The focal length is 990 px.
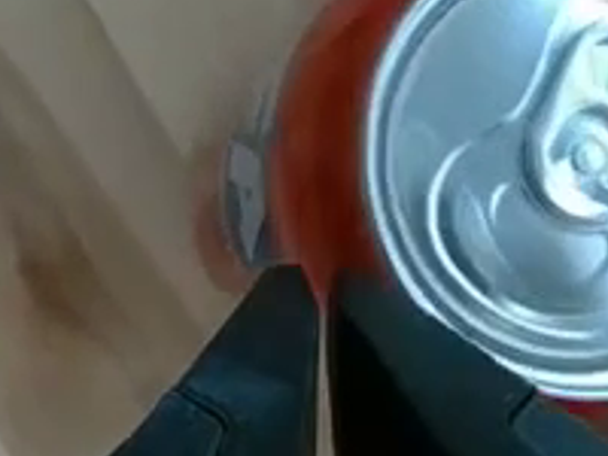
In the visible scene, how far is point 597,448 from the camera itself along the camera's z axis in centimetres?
6.9

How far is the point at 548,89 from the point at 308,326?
0.044 meters

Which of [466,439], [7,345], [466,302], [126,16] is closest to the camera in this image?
[466,439]

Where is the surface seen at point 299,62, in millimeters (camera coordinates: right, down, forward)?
(-1, -21, 124)

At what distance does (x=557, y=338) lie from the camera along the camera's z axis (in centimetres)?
11.2

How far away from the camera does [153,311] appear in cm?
26.7

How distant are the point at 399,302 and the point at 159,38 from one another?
14.4cm

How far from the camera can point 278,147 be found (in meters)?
0.122

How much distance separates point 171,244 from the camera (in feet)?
0.879

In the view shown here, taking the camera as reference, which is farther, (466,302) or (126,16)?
(126,16)

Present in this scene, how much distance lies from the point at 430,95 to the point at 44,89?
0.173 meters

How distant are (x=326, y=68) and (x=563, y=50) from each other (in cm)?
2.7

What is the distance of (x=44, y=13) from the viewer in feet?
0.856

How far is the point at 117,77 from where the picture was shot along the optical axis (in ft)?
0.869

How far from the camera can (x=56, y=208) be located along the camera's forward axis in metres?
0.261

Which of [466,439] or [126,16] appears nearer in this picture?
[466,439]

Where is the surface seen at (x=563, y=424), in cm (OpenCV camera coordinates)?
(1.8, 1.4, 7.2)

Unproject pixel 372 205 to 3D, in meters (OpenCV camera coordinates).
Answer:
(0.007, -0.003, 0.108)

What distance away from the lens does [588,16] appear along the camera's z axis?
0.115 m

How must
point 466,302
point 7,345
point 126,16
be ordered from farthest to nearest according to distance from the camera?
1. point 7,345
2. point 126,16
3. point 466,302
